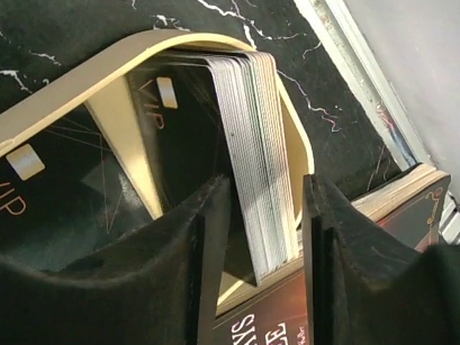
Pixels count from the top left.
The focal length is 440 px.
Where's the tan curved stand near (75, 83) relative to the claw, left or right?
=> Left.
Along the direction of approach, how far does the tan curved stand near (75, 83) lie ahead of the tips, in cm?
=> 2.2 centimetres.
